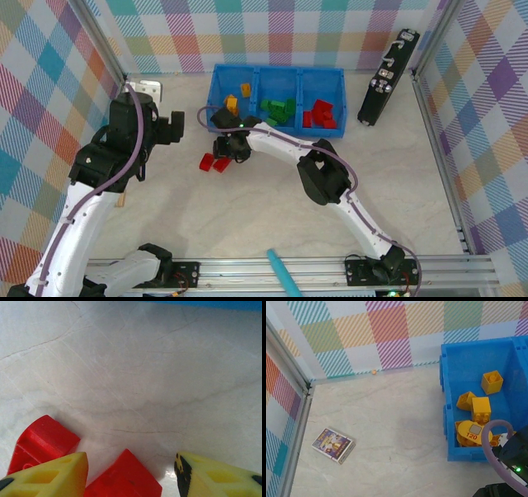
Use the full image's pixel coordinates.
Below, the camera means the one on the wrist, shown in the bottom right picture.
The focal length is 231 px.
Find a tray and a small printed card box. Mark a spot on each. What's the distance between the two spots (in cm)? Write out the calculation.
Tray: at (450, 402), depth ≈ 41.1 cm
Small printed card box: at (333, 445), depth ≈ 52.5 cm
Offset across the image ≈ 24.7 cm
Depth offset = 52.5 − 41.1 = 11.4 cm
Distance = √(offset across the image² + depth offset²) = √(24.7² + 11.4²) = 27.2 cm
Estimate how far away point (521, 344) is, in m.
0.450
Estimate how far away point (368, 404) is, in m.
0.599
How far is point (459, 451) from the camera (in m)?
0.416
